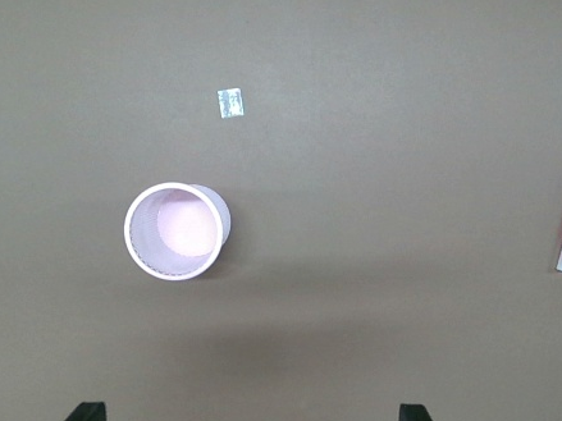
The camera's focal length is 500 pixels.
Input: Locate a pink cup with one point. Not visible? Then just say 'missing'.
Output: (x=176, y=233)
